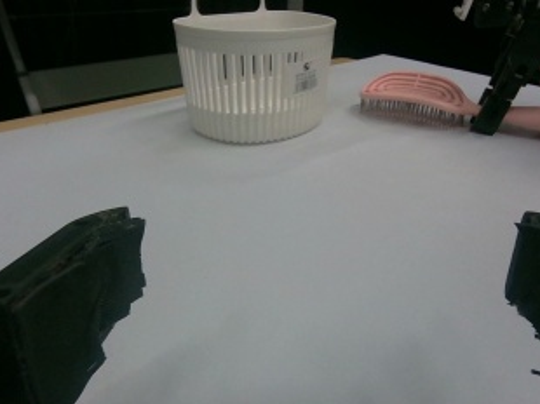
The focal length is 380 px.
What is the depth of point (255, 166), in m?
0.329
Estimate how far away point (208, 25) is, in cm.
37.0
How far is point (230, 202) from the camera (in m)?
0.278
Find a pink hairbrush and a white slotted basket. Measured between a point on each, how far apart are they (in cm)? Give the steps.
Pink hairbrush: at (413, 87), depth: about 44.2 cm
White slotted basket: at (253, 77), depth: about 32.6 cm
Difference in the image plane: about 18.0 cm
Depth difference = 44.2 - 32.6 = 11.6 cm
Straight-line distance = sqrt(difference in the image plane^2 + depth difference^2) = sqrt(18.0^2 + 11.6^2) = 21.4 cm
